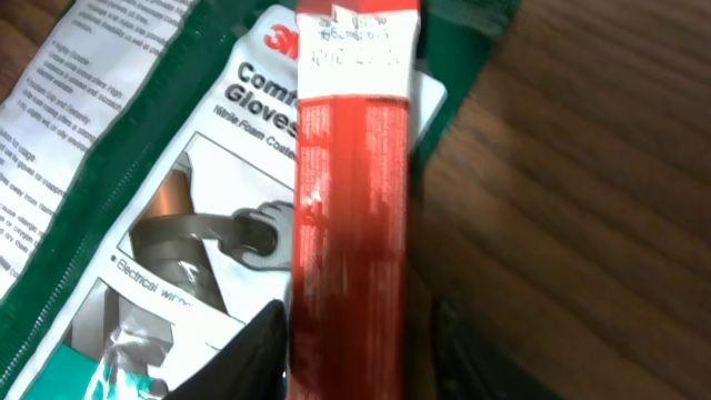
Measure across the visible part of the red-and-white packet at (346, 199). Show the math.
True span: about 2.7 cm
Edges: (296, 198), (405, 201)
Span in the image = sqrt((405 - 296)^2 + (201 - 198)^2) = 109 px
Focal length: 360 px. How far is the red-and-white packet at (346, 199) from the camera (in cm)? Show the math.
Distance from the camera = focal length * true span / span in the image = 360 * 2.7 / 109 = 8.9 cm
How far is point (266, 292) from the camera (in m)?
0.096
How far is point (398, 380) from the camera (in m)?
0.085
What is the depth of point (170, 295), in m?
0.094
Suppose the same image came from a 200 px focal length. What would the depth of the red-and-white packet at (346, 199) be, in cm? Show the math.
Distance from the camera = focal length * true span / span in the image = 200 * 2.7 / 109 = 5.0 cm
